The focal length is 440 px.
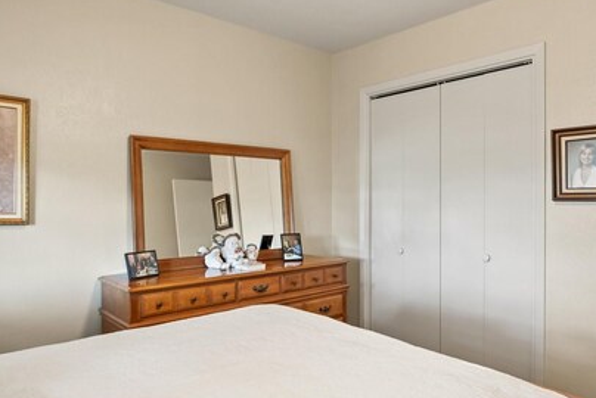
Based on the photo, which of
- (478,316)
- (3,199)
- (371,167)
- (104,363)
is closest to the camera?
(104,363)

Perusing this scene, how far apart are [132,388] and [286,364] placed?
464 millimetres

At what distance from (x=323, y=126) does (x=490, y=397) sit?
2.95 m

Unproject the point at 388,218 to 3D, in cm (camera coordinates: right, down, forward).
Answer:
(73, 16, 342)

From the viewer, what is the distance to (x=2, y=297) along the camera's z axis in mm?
2358

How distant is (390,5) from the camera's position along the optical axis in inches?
112

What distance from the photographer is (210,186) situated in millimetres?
3103

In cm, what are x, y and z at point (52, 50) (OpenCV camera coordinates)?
(-134, -82, 253)

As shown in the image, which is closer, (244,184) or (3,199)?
(3,199)

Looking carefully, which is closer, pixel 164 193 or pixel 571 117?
pixel 571 117

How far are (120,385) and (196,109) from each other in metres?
2.14

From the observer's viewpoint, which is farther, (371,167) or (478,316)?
(371,167)

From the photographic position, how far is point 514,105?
2.65 meters

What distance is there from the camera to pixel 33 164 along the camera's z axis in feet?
8.08

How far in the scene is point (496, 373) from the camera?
1.33 metres

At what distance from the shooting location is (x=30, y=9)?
8.10ft

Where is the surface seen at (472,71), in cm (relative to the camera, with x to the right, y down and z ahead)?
(118, -85, 286)

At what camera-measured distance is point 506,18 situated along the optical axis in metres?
2.66

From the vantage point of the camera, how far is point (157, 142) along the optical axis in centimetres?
288

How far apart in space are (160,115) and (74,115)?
1.65ft

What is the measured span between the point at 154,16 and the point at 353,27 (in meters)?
1.38

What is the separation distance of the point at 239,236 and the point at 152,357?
1684 millimetres

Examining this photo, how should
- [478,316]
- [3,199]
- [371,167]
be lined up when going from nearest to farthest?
[3,199], [478,316], [371,167]
